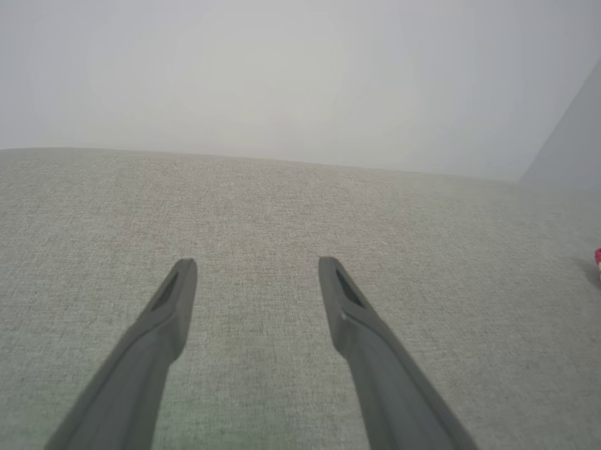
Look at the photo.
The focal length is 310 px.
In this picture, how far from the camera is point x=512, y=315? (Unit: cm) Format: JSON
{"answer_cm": 22.3}
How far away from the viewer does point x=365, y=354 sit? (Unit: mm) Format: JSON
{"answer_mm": 72}
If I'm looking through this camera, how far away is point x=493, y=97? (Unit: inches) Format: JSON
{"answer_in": 24.1}
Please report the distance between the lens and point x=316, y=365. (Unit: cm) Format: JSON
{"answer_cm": 16.5}
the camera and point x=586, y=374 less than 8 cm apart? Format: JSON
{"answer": false}
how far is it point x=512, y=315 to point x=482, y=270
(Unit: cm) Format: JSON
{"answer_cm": 4.2}
